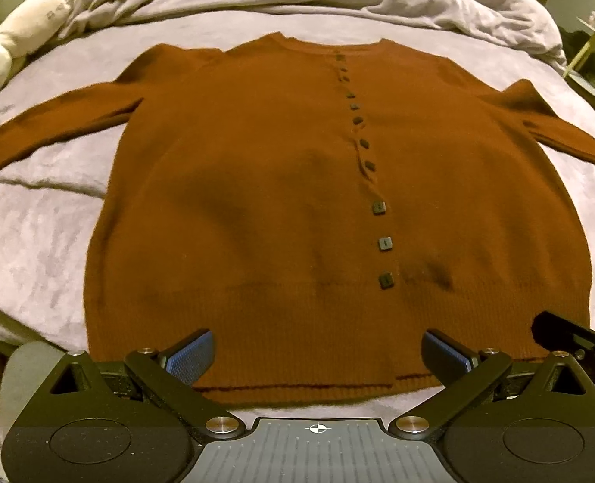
Which is the far one, the surface at (388,276) or the surface at (435,125)? Answer in JSON.
Answer: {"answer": "surface at (435,125)"}
Which is closest to the camera between the surface at (332,224) and the surface at (177,391)? Answer in JSON.
Answer: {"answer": "surface at (177,391)"}
Along the viewing direction, how far away is the surface at (386,461) in cm? Answer in JSON.
Answer: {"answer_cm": 4.8}
